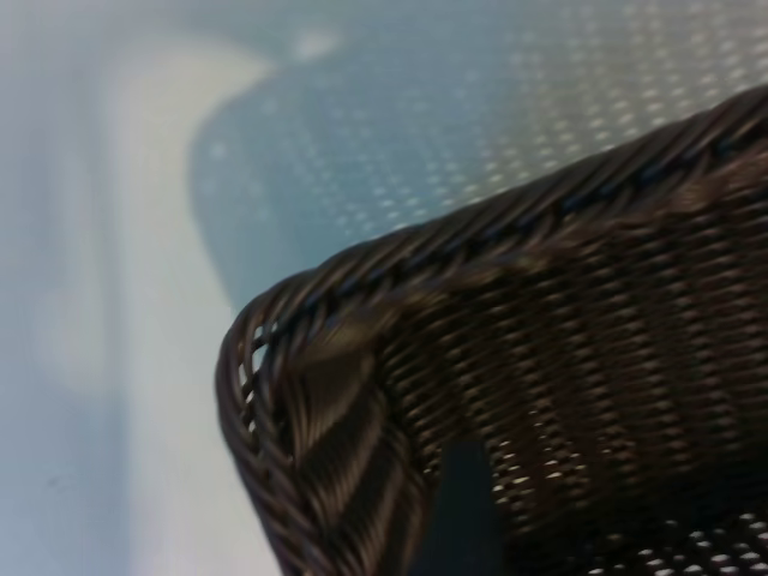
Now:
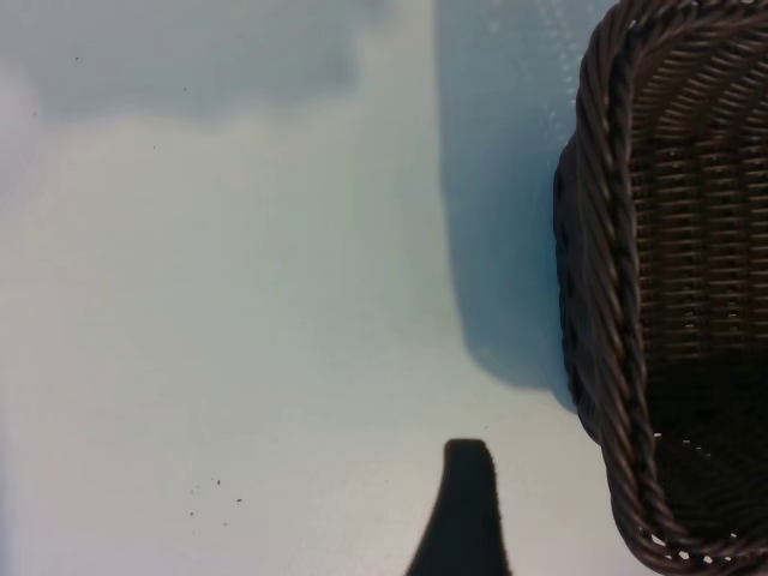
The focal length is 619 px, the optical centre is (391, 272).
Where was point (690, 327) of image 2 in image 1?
out of view
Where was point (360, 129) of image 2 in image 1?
out of view
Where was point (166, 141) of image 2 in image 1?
out of view
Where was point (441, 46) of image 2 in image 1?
out of view
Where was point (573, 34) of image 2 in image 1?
out of view
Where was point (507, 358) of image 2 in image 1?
hidden
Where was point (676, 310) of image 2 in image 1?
out of view
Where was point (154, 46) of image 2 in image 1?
out of view
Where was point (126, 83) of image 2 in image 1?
out of view
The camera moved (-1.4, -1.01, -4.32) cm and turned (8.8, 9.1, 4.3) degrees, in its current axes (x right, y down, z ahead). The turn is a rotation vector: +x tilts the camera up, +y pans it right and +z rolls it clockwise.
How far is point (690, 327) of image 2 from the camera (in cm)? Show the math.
Same point in image 1: out of view, so can't triangulate
Depth by eye: about 34.5 cm
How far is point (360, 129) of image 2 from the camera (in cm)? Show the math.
Same point in image 1: out of view, so can't triangulate
Depth by eye: about 32.5 cm
